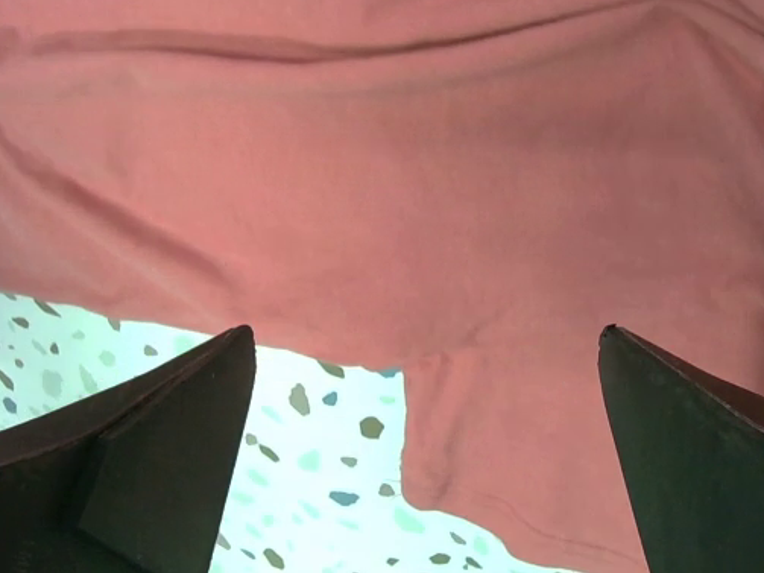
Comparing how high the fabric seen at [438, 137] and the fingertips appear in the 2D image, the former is higher.
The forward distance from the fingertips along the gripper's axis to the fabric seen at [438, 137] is 8.7 cm.
